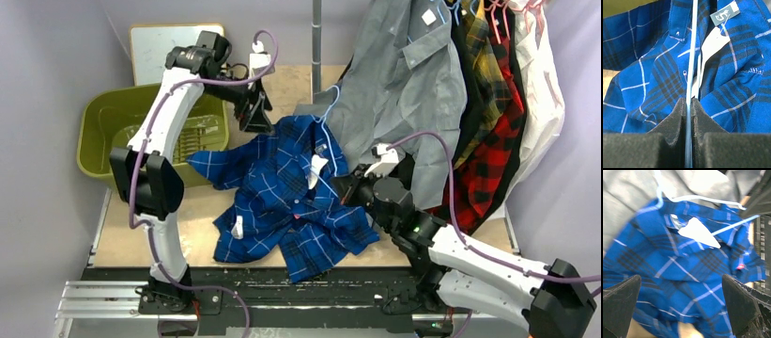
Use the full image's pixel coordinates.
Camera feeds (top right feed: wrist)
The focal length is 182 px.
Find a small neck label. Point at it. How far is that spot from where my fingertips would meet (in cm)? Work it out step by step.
Where the fingertips would meet: pixel (688, 102), depth ≈ 15.0 cm
Small neck label: pixel (725, 15), depth ≈ 21.8 cm
Forward = object depth - fingertip depth = 21.8 - 15.0 = 6.8 cm
Right of the fingertips ≈ 4.3 cm
Down from the fingertips ≈ -9.8 cm
Total distance = √(forward² + right² + down²) = √(6.8² + 4.3² + (-9.8)²) = 12.7 cm
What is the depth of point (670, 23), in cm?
24.5
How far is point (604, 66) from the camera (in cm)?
38.6
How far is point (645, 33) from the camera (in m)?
0.397
